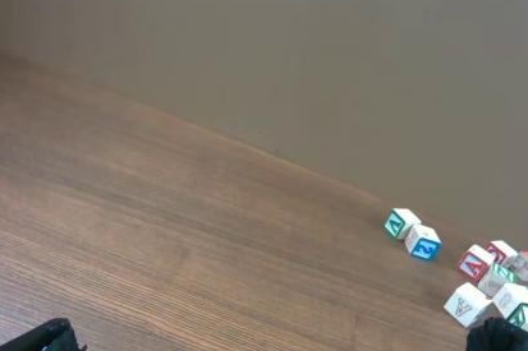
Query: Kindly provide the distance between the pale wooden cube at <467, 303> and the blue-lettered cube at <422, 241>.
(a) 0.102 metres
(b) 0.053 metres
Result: a
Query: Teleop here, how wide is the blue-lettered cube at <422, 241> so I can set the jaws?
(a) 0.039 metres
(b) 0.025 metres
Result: a
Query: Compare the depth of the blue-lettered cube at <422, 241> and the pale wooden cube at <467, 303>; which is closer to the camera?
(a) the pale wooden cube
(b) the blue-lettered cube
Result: a
